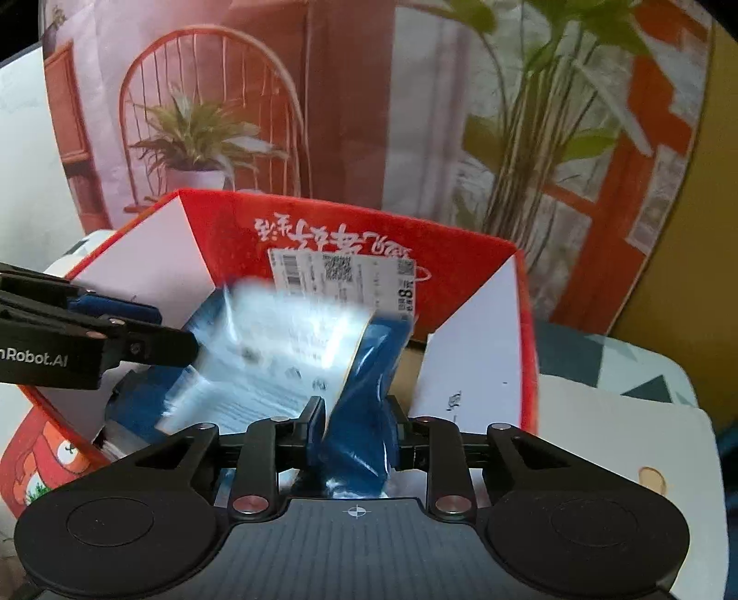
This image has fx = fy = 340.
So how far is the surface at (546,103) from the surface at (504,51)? approximately 7.5 centimeters
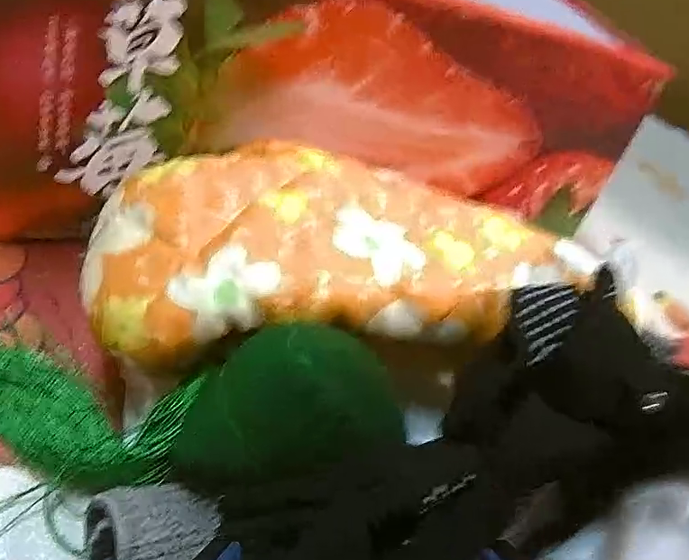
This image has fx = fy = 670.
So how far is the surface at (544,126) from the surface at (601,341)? approximately 15.1 centimeters
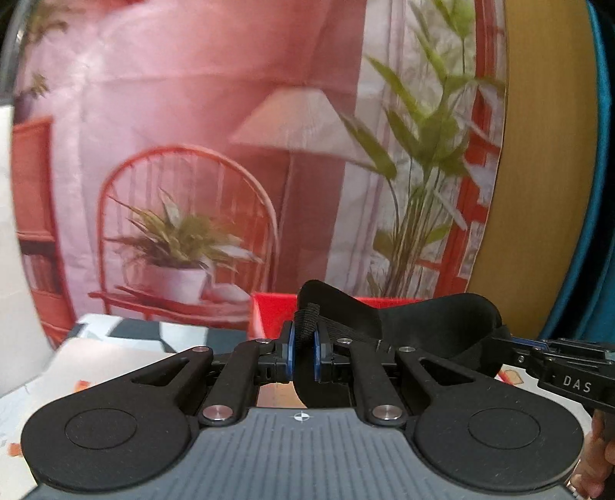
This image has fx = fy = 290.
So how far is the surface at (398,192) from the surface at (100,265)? approximately 70.1 centimeters
